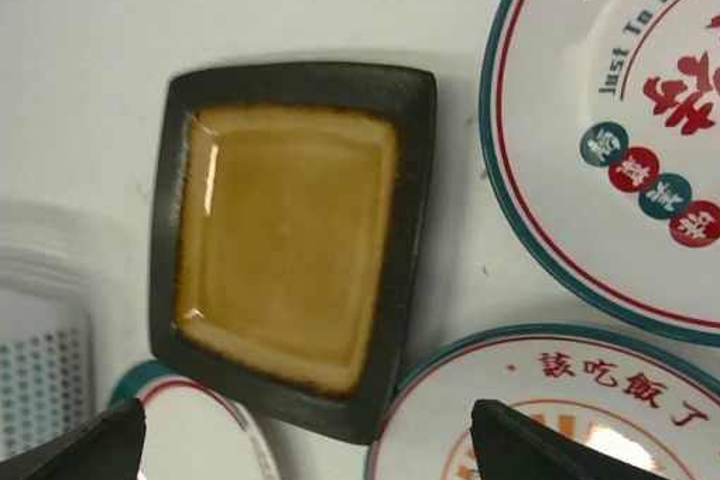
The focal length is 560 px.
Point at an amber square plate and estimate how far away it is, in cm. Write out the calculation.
Location: (294, 164)
Opposite edges: (262, 411), (307, 62)
Size in pixels = sqrt((307 - 262)**2 + (411 - 62)**2) = 352 px
True size ~ 20.3 cm
Depth = focal length * true size / size in pixels = 560 * 20.3 / 352 = 32.3 cm
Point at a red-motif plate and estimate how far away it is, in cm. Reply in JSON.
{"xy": [620, 82], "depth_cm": 23.3}
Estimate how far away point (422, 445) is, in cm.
31.1
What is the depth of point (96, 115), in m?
0.446
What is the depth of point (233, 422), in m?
0.401
